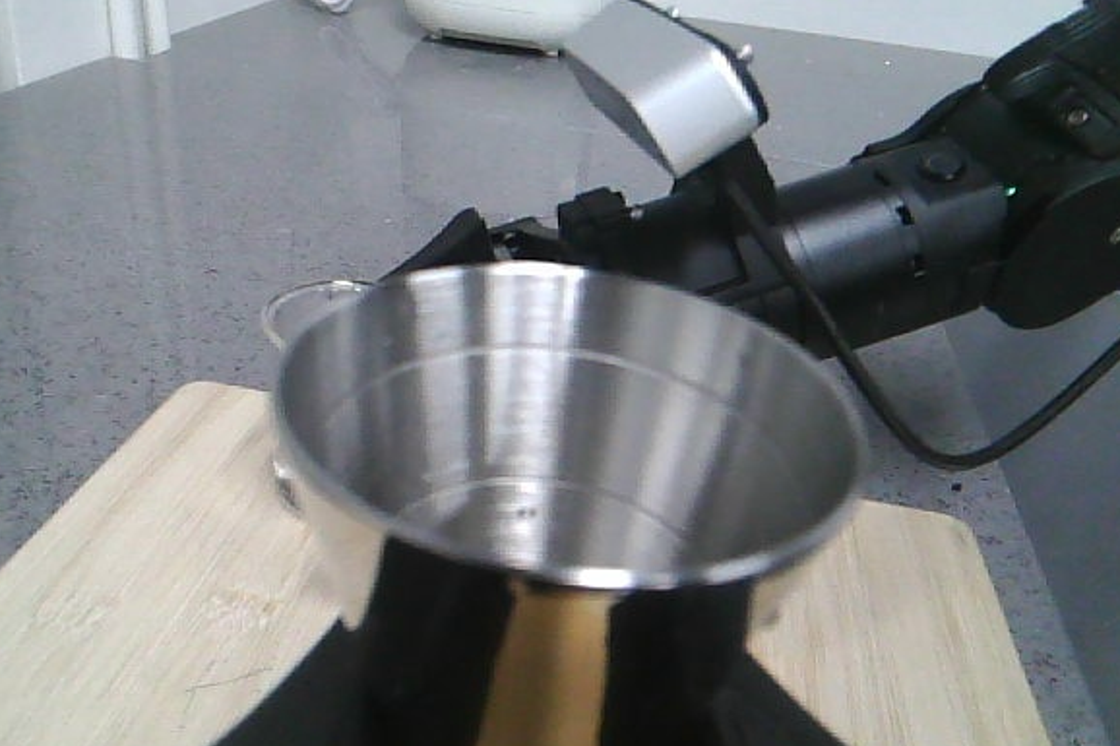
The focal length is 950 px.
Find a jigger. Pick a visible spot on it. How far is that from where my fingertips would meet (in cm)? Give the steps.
Where the fingertips would meet: pixel (524, 632), depth: about 11.6 cm
Jigger: pixel (555, 466), depth: about 10.1 cm
Forward = object depth - fingertip depth = 10.1 - 11.6 = -1.5 cm
Right of the fingertips: about 0.3 cm
Down from the fingertips: about -2.2 cm
Straight-line distance = sqrt(forward^2 + right^2 + down^2) = sqrt((-1.5)^2 + 0.3^2 + (-2.2)^2) = 2.7 cm
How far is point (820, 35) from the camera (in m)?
1.20
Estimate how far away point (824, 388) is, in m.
0.08
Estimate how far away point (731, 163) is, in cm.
26.8
